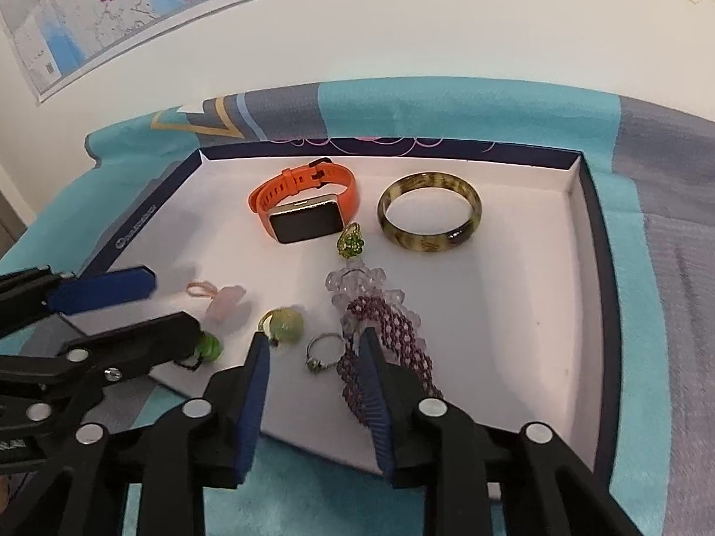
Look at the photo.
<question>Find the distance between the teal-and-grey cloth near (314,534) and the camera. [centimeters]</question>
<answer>Approximately 10.5cm.</answer>
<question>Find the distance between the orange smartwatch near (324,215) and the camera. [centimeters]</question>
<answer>Approximately 20.4cm.</answer>
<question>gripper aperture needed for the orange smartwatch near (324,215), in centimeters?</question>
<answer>It's about 6.1cm across.</answer>
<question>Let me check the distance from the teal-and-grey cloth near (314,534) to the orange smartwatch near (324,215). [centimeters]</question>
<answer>roughly 16.2cm</answer>
